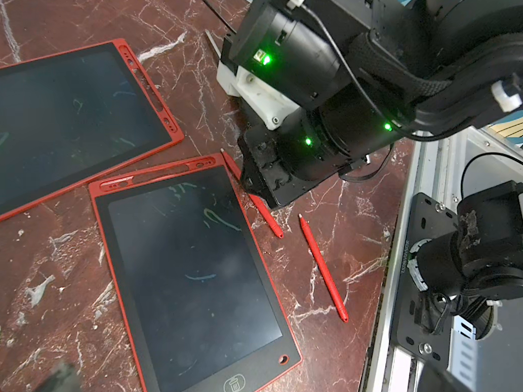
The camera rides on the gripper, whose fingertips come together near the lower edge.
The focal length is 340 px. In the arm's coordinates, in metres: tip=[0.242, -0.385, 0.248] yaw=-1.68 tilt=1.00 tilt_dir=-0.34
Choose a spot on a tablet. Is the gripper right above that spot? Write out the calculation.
Tablet: pixel (11, 132)
Spot straight below the gripper: (155, 376)
Gap right in the picture ≈ -0.159 m
Gap up in the picture ≈ 0.194 m
Picture right, in the arm's axes = (cos(yaw), sin(yaw)) = (cos(-1.68), sin(-1.68)) = (-0.109, -0.994)
Picture up, in the arm's axes = (-sin(yaw), cos(yaw)) = (0.994, -0.109)
Move = gap right × picture right + gap up × picture up = -0.159 × (-0.109, -0.994) + 0.194 × (0.994, -0.109) = (0.210, 0.137) m
Target = tip + move = (0.242, -0.385) + (0.210, 0.137) = (0.452, -0.248) m
Distance to move = √(0.210² + 0.137²) = 0.251 m
Lined up (within 0.02 m)? 0.251 ≥ 0.02, so no
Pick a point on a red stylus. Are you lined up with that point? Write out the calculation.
Red stylus: pixel (305, 228)
Spot straight below the gripper: (155, 376)
Gap right in the picture ≈ 0.151 m
Gap up in the picture ≈ 0.142 m
Picture right, in the arm's axes = (cos(yaw), sin(yaw)) = (cos(-1.68), sin(-1.68)) = (-0.109, -0.994)
Picture up, in the arm's axes = (-sin(yaw), cos(yaw)) = (0.994, -0.109)
Move = gap right × picture right + gap up × picture up = 0.151 × (-0.109, -0.994) + 0.142 × (0.994, -0.109) = (0.125, -0.166) m
Target = tip + move = (0.242, -0.385) + (0.125, -0.166) = (0.367, -0.551) m
Distance to move = √(0.125² + (-0.166)²) = 0.208 m
Lined up (within 0.02 m)? 0.208 ≥ 0.02, so no
